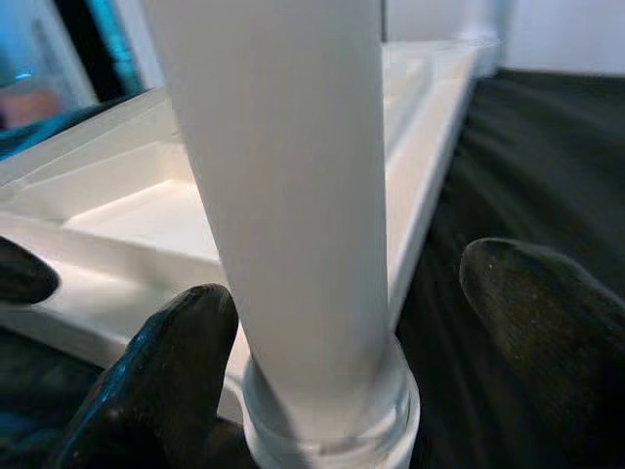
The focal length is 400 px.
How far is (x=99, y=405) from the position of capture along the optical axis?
0.059 metres

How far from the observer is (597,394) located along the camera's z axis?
6.1 centimetres

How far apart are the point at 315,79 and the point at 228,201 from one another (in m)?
0.026

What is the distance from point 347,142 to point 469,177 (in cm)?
30.1

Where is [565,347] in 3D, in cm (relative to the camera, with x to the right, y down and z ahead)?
(4.2, 2.0, 6.5)

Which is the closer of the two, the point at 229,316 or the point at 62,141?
the point at 229,316

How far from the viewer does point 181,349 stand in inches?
2.80

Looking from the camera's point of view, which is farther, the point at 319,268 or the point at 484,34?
the point at 484,34

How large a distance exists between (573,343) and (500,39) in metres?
0.496

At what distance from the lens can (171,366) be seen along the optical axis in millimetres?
67

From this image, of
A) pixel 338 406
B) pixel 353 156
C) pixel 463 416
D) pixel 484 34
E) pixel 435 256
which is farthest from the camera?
pixel 484 34

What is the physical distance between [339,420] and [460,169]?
29.9 cm

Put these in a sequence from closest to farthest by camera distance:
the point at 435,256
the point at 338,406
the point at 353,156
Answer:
the point at 353,156, the point at 338,406, the point at 435,256

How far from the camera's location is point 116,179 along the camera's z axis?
27.9cm

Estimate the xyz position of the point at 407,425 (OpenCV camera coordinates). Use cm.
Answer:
(2.2, 4.7, 9.4)

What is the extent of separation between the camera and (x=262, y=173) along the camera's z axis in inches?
2.52

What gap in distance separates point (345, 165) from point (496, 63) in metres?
0.495

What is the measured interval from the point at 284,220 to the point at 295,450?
0.179ft

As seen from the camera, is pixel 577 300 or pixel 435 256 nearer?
pixel 577 300

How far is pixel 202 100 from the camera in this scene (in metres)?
0.061

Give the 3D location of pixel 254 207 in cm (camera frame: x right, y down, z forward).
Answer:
(-1.0, -0.4, 6.7)

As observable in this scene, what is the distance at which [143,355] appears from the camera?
6.6 centimetres

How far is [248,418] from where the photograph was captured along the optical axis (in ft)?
0.309
